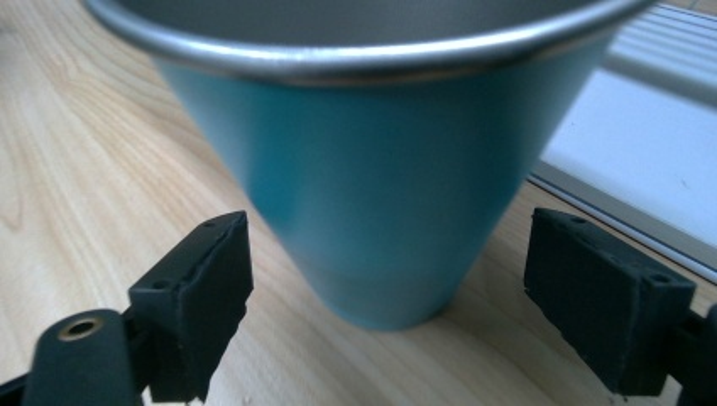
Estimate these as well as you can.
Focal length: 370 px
Find the distance between the point at (604, 291) and the camera. (in cm) Answer in a sentence. Answer: The point at (604, 291) sits about 7.2 centimeters away.
How far is the teal metal cup near (381, 185) from where the picture was taken in cm? Tell me briefly. Answer: 5.9 centimeters.
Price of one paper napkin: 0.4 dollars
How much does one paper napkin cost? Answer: One paper napkin costs 0.4 dollars.
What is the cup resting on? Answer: A light wood-grain surface.
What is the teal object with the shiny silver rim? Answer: It is a metal cup.
What's the range from the camera to the point at (646, 210) in cm? Answer in a sentence. Answer: Its depth is about 13.3 centimeters.
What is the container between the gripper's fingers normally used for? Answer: It is normally used for holding drinks.
